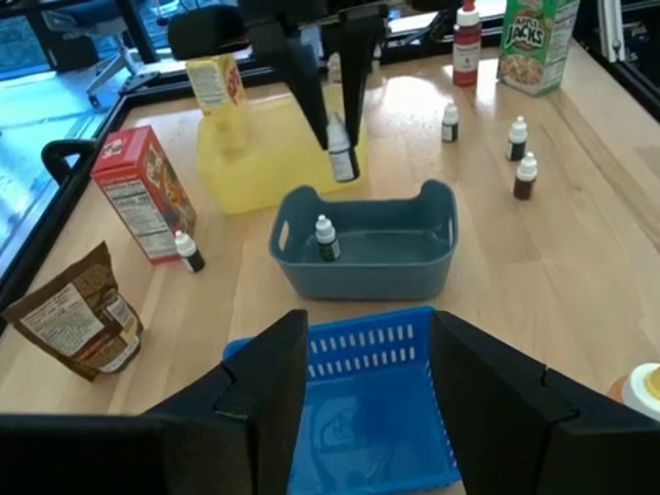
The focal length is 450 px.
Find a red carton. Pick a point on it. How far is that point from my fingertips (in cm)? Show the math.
Where the fingertips would meet: pixel (367, 329), depth ≈ 11.0 cm
Red carton: pixel (134, 173), depth ≈ 39.2 cm
Ahead = object depth - fingertip depth = 39.2 - 11.0 = 28.2 cm
Right of the fingertips ≈ -18.0 cm
Down from the fingertips ≈ -8.8 cm
Straight-line distance = sqrt(ahead^2 + right^2 + down^2) = sqrt(28.2^2 + (-18.0)^2 + (-8.8)^2) = 34.6 cm
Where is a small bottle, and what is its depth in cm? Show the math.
Pixel: (186, 246)
Edge pixels: (178, 232), (198, 271)
Size in pixels = sqrt((198 - 178)^2 + (271 - 232)^2) = 44 px
Actual size ≈ 4.6 cm
Distance = focal length * actual size / size in pixels = 450 * 4.6 / 44 = 47.0 cm
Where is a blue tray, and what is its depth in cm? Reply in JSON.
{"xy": [371, 448], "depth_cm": 30.6}
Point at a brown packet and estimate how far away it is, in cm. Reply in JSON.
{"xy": [76, 316], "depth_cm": 34.1}
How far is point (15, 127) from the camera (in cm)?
296.4
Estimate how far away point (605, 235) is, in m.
0.400
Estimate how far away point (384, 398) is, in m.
0.329
